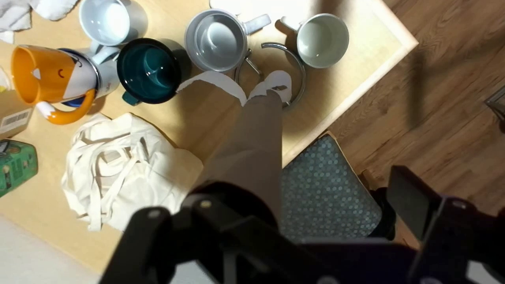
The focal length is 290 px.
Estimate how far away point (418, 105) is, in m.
1.31
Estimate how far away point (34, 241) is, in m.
0.70
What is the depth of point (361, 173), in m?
1.44
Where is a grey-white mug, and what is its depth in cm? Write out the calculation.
Pixel: (323, 40)
Edges: (297, 46), (343, 21)
Size in the image = sqrt((343 - 297)**2 + (46 - 21)**2) = 52 px
Real size ~ 7.9 cm
Depth = focal length * real size / size in the image = 290 * 7.9 / 52 = 44.1 cm
